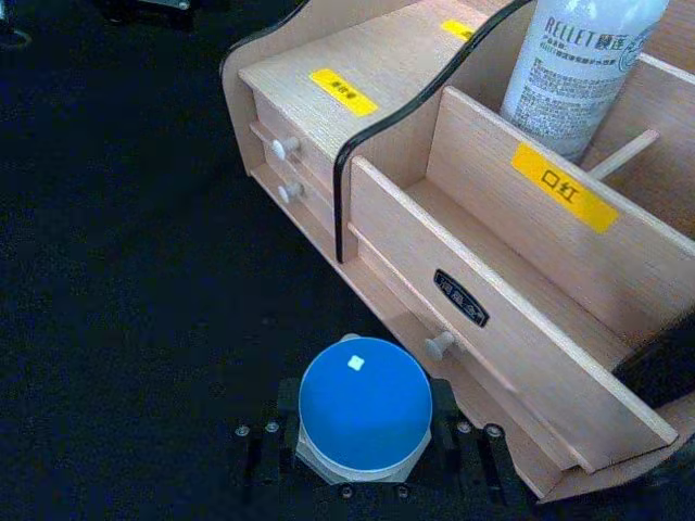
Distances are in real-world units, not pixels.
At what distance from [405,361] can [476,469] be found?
0.06 m

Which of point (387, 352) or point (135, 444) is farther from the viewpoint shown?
point (135, 444)

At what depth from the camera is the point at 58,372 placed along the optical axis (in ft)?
0.77

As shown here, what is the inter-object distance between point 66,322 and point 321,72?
0.694ft

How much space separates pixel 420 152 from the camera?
233mm

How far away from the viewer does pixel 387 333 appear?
24.9 centimetres

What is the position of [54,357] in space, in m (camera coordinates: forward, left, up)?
(0.238, 0.163, -0.055)

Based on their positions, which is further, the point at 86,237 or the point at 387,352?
the point at 86,237

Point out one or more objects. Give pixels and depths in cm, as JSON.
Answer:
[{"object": "round blue lid", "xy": [363, 398], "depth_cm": 17.1}, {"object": "facial cleanser", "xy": [580, 65], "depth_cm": 16.2}, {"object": "tiered storage box", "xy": [489, 278], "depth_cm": 16.2}]

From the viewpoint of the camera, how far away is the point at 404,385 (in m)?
0.18

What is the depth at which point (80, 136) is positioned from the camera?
0.34 metres

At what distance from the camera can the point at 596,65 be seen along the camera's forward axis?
161 mm

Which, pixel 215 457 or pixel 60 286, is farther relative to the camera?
pixel 60 286

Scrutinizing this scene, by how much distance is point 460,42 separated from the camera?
272 mm

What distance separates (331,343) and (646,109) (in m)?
0.19

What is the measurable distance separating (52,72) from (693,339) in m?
0.50

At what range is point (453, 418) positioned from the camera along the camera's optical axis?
145mm

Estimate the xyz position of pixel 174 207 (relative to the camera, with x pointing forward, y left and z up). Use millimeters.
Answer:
(300, 120, 37)
